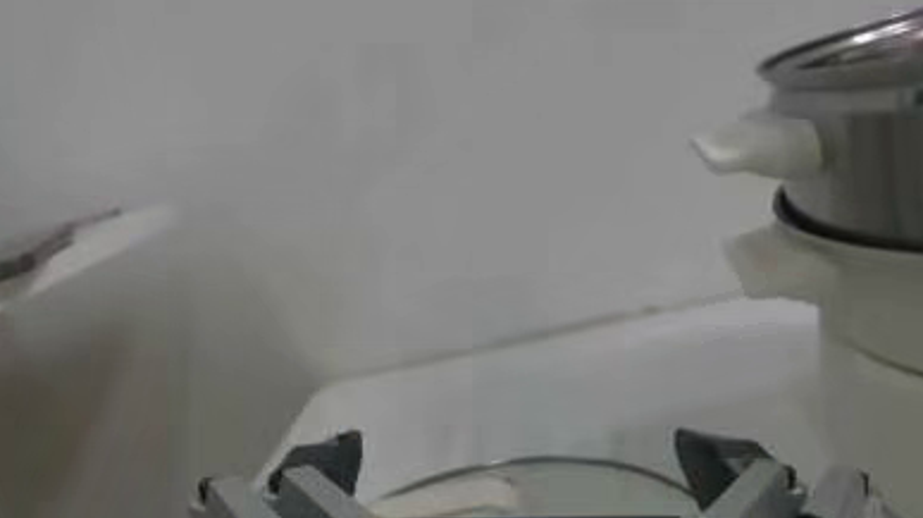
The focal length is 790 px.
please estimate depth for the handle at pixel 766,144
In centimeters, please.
Looks like 33.9 cm.
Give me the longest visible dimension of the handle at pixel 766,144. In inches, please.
It comes to about 2.3 in.
